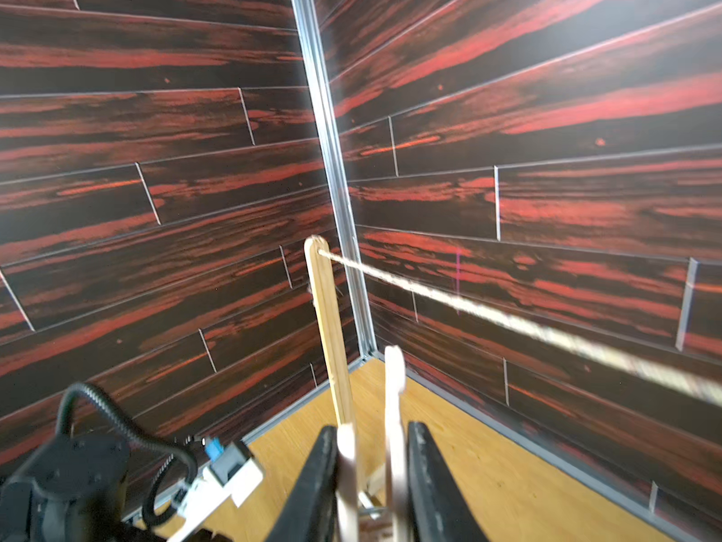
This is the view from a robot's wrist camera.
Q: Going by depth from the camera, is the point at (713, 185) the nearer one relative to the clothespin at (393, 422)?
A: no
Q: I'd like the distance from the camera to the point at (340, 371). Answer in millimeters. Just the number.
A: 432
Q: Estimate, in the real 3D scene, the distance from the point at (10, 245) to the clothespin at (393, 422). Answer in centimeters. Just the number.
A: 72.6
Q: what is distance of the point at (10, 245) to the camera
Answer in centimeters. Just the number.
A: 50.8
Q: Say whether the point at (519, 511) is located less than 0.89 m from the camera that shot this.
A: yes
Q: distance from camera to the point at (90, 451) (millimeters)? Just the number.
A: 246
